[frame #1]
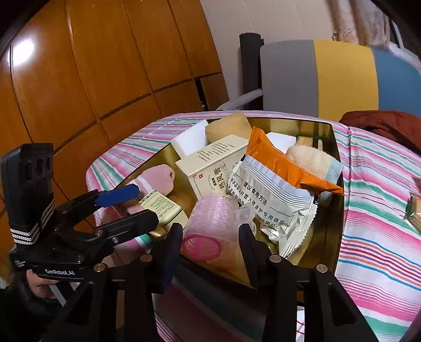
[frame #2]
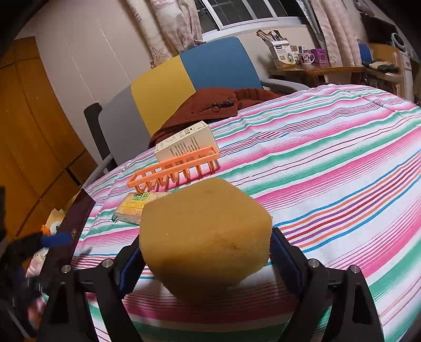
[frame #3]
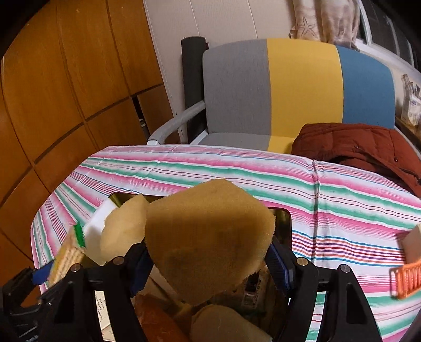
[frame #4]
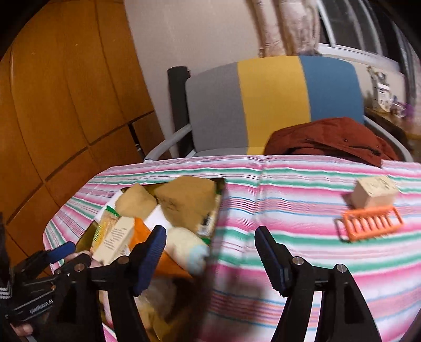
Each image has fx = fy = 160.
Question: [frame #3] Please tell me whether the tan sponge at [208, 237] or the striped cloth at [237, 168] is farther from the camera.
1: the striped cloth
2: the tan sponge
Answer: 1

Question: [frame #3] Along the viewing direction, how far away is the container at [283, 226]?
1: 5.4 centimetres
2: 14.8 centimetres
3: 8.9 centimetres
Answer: 2

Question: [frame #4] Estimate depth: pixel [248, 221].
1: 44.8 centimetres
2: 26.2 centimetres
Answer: 2

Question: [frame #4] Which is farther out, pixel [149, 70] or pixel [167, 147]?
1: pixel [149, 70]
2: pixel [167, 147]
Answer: 1

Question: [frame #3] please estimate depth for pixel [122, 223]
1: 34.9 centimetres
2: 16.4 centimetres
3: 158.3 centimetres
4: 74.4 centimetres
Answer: 2

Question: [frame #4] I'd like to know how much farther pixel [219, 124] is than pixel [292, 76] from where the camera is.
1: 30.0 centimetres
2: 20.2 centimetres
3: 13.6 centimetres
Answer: 1

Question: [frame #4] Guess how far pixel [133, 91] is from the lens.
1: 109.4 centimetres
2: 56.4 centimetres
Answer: 1

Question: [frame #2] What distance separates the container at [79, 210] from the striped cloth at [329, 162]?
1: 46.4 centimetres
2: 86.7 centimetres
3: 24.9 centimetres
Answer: 1

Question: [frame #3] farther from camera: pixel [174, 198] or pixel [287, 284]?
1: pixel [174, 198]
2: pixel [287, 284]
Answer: 1

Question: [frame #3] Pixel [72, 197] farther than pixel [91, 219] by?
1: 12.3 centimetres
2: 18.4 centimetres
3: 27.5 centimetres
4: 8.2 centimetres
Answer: 2

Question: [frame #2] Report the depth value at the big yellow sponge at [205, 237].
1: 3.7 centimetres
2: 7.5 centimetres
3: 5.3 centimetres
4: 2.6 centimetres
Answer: 2

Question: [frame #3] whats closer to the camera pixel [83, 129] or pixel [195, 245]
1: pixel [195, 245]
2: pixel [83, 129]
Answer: 1

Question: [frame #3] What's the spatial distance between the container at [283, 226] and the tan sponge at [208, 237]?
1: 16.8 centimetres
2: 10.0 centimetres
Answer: 2

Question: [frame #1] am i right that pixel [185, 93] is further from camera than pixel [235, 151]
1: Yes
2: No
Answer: 1

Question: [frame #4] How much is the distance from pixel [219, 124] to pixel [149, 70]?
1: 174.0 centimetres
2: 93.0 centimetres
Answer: 2

